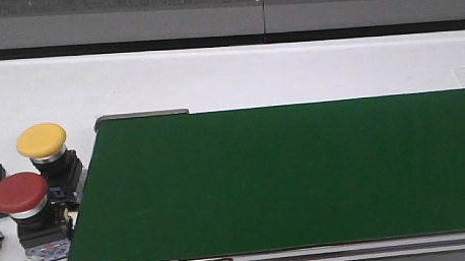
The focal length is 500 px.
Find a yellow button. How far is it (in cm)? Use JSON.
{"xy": [43, 140], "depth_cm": 40.3}
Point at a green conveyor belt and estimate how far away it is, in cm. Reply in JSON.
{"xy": [261, 179], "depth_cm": 37.8}
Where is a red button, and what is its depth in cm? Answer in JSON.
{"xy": [20, 193], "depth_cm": 36.6}
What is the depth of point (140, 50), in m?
0.61
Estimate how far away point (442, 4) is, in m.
0.60
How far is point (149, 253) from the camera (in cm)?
33.6
